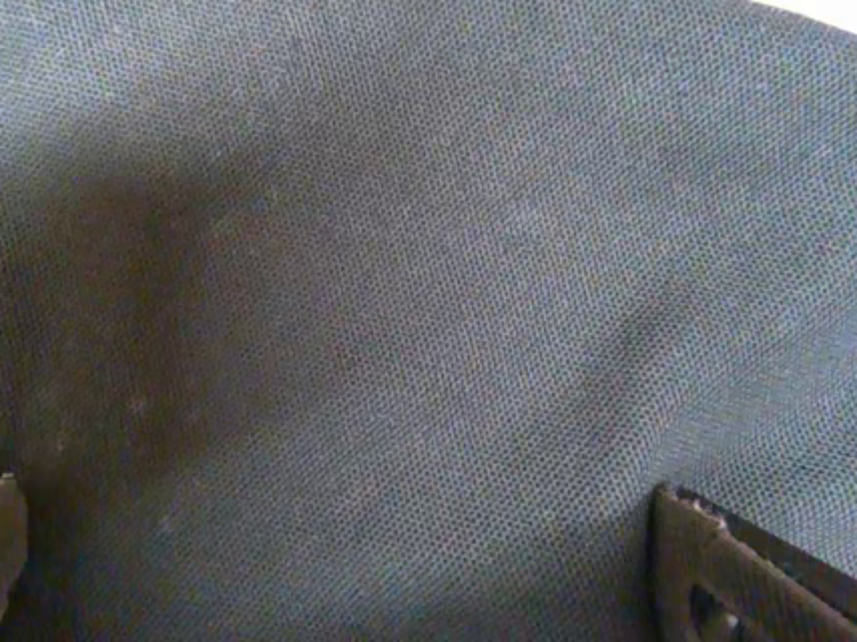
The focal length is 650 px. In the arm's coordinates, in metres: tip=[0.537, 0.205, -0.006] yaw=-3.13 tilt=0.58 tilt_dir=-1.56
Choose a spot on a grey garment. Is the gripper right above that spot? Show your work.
Grey garment: pixel (360, 239)
Where the gripper would land: (330, 510)
Offset right in the image ≈ 0.004 m
Offset up in the image ≈ 0.041 m
Image right, in the arm's axes = (cos(yaw), sin(yaw)) = (cos(-3.13), sin(-3.13)) = (-1.000, -0.012)
Image up, in the arm's axes = (-sin(yaw), cos(yaw)) = (0.012, -1.000)
Move = offset right × image right + offset up × image up = 0.004 × (-1.000, -0.012) + 0.041 × (0.012, -1.000) = (-0.004, -0.041) m
Target = tip + move = (0.537, 0.205) + (-0.004, -0.041) = (0.533, 0.164) m
Length of the move = √((-0.004)² + (-0.041)²) = 0.041 m
Lined up (within 0.02 m)? 0.041 ≥ 0.02, so no
